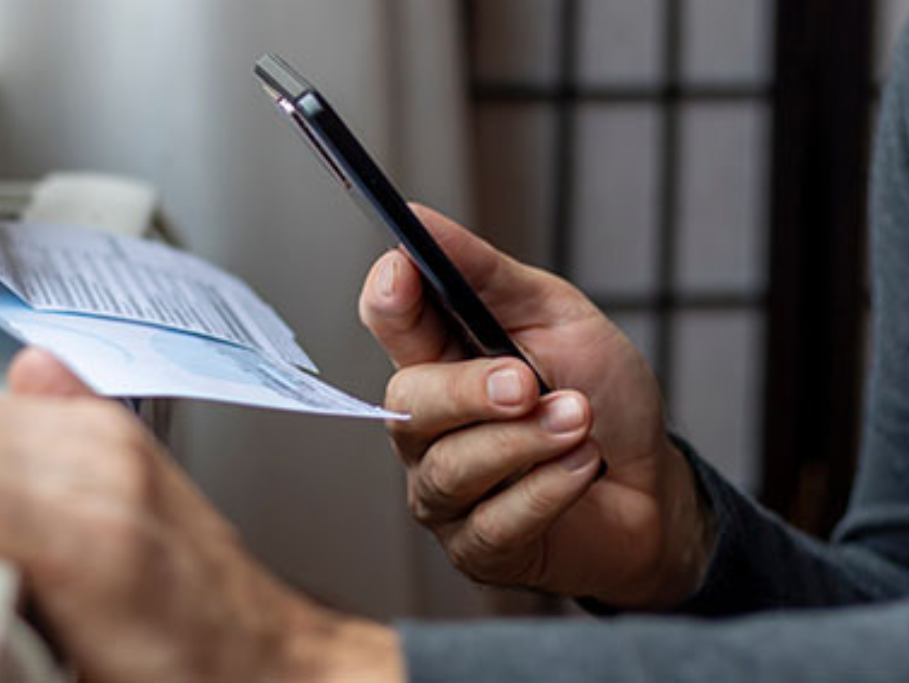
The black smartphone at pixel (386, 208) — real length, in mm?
Approximately 135 mm.
